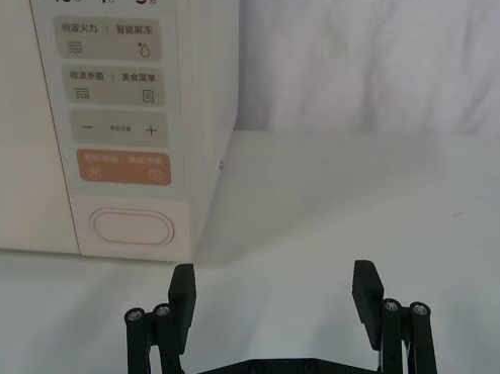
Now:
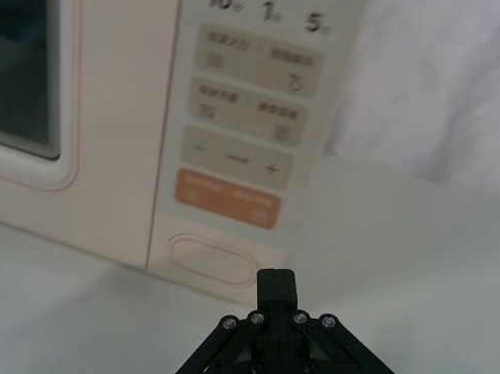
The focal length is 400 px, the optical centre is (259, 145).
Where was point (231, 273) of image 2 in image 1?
[151, 235]
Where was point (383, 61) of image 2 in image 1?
[290, 34]
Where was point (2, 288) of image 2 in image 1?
out of view
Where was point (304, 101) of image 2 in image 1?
[156, 64]
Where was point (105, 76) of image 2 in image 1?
out of view
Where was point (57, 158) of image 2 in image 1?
out of view
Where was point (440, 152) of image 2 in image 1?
[365, 105]
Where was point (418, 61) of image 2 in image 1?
[321, 27]
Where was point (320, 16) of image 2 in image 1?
out of view
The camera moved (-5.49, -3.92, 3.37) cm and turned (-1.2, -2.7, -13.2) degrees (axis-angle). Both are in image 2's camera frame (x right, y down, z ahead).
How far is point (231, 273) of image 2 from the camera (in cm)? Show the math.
Match in image 1: (151, 235)
Lens distortion: small
Corrected for the turn = (151, 235) rotated by (1.2, 2.7, 13.2) degrees = (155, 201)
Disparity in x = 155 - 231 = -76 px
Pixels from centre = 155 - 259 = -104 px
Depth = (focal length * move right - pixels from centre * move ahead) / disparity = (400 * (-5.49) - (-104) * 3.37) / (-76) = (-2196 - (-350.48)) / (-76) = -1845.52 / (-76) = 24.3 cm
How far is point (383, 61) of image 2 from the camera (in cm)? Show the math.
Match in image 1: (290, 34)
Lens distortion: small
Corrected for the turn = (290, 34) rotated by (1.2, 2.7, 13.2) degrees = (335, 37)
Disparity in x = 335 - 383 = -48 px
Pixels from centre = 335 - 259 = 76 px
Depth = (focal length * move right - pixels from centre * move ahead) / disparity = (400 * (-5.49) - 76 * 3.37) / (-48) = (-2196 - 256.12) / (-48) = -2452.12 / (-48) = 51.1 cm
